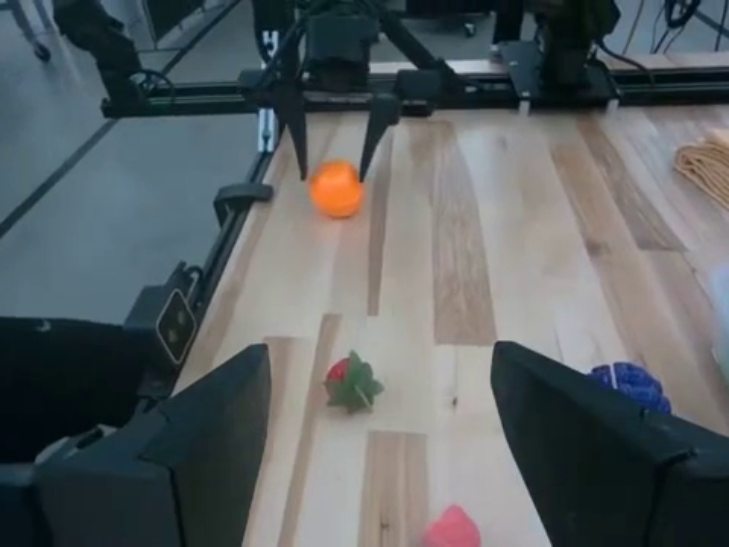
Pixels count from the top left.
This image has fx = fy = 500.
[request] Tell me the distance from the viewpoint to the orange ball. Measure in millimeters.
[reply] 470 millimetres
[request] Ignore everything else; how wide is the orange ball? Measure in millimeters.
[reply] 52 millimetres
